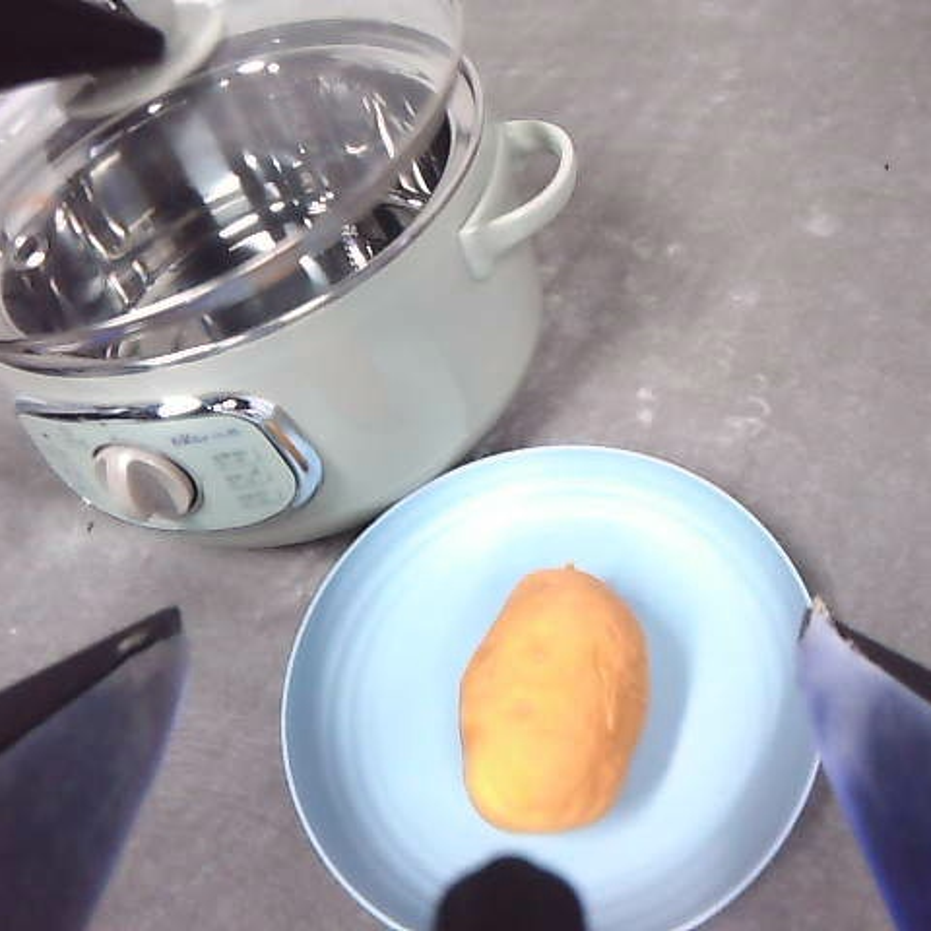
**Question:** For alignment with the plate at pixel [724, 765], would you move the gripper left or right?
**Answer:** right

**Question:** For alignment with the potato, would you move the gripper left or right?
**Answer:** right

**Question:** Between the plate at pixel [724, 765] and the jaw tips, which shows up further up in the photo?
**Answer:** the jaw tips

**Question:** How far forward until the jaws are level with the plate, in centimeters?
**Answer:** roughly 13.3cm

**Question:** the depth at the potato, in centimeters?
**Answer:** roughly 28.1cm

